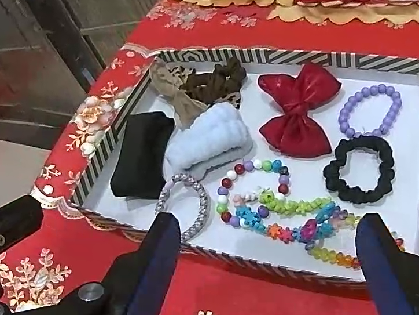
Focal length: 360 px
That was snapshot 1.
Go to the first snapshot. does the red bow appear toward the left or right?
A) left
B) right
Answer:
B
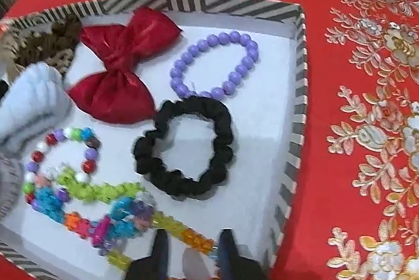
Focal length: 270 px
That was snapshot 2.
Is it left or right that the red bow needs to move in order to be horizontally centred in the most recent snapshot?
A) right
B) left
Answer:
A
